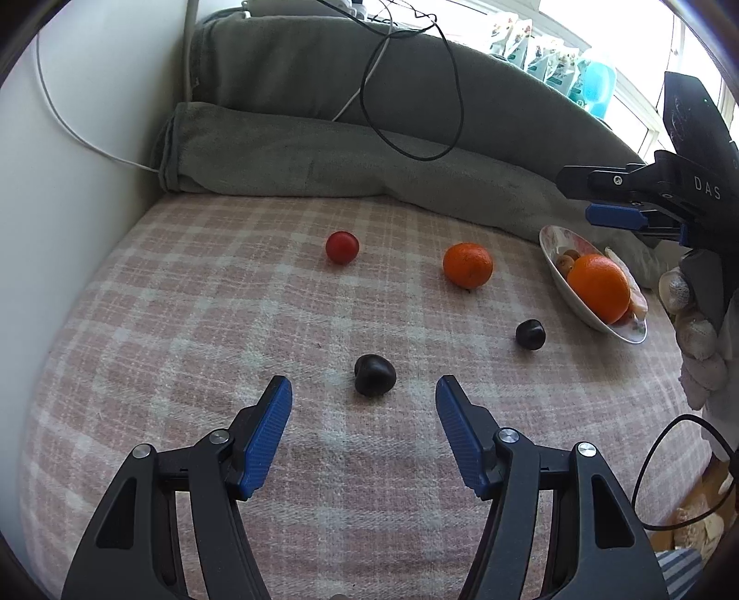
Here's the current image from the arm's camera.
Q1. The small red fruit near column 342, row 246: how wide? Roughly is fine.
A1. ~25 millimetres

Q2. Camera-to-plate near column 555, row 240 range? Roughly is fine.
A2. ~281 millimetres

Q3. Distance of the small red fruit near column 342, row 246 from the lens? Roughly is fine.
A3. ~207 millimetres

